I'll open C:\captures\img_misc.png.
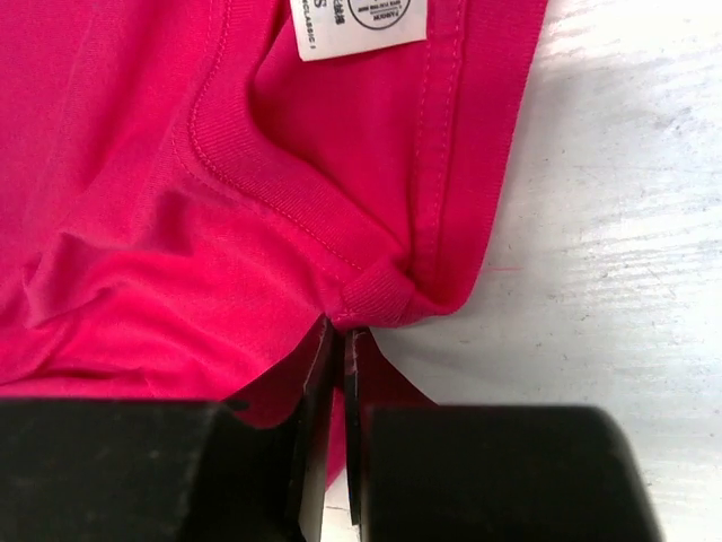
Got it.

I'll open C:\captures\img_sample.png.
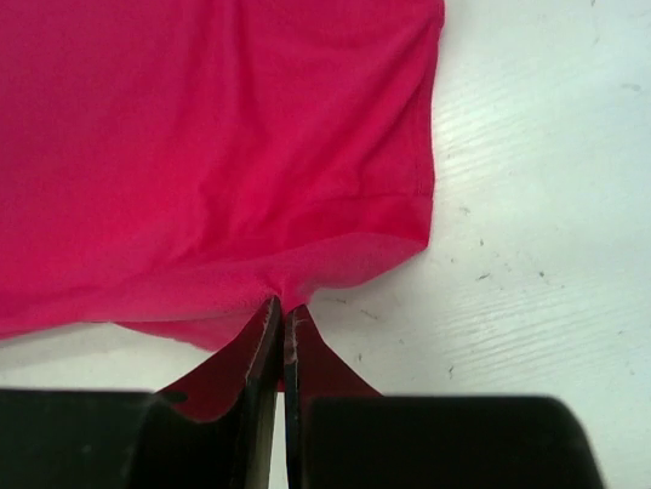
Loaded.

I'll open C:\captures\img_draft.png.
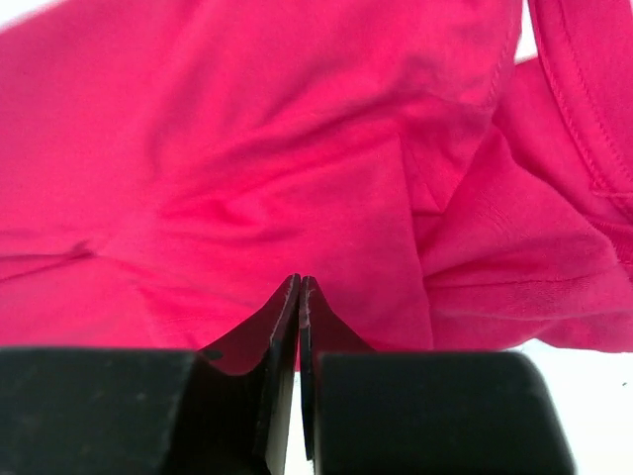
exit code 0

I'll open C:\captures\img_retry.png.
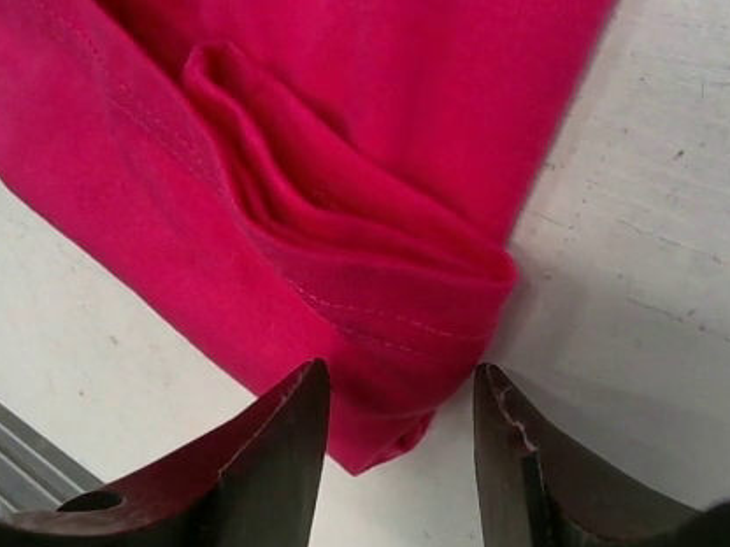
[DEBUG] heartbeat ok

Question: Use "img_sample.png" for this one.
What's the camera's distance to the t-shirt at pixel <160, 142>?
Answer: 292 mm

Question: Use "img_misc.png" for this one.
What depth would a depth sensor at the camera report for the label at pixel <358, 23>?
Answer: 108 mm

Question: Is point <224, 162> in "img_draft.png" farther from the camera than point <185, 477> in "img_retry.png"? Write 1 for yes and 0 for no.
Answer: 1

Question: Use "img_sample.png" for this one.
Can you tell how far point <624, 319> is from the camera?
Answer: 251 mm

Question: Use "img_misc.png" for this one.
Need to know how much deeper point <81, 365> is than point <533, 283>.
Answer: 72 mm

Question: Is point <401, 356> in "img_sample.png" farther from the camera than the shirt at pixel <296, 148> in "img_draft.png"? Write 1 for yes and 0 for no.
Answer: 1

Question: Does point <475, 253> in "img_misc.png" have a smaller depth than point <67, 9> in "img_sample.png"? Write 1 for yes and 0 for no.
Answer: 1

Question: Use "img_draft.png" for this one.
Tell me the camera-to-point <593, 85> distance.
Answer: 141 mm

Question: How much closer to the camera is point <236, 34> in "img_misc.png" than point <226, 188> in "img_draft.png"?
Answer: 66 mm

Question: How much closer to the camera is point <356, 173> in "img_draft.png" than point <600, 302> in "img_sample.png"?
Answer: 90 mm

